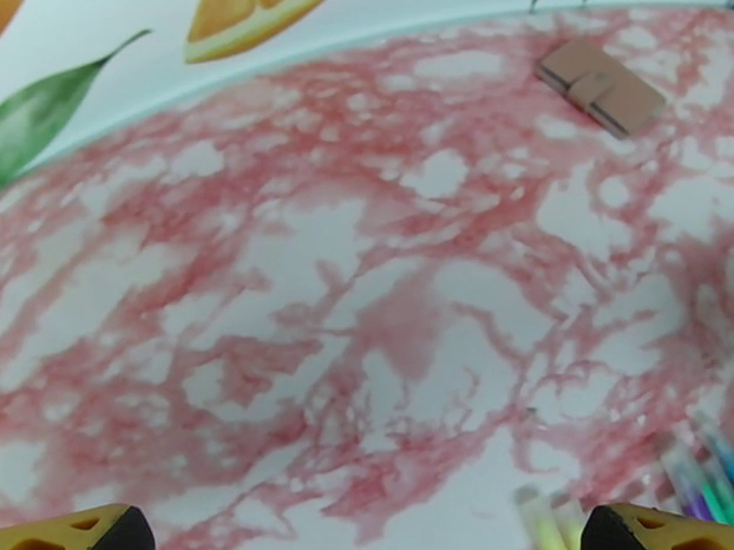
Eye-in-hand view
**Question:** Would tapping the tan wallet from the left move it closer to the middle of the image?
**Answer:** No.

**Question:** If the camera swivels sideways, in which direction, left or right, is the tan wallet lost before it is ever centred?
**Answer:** Left.

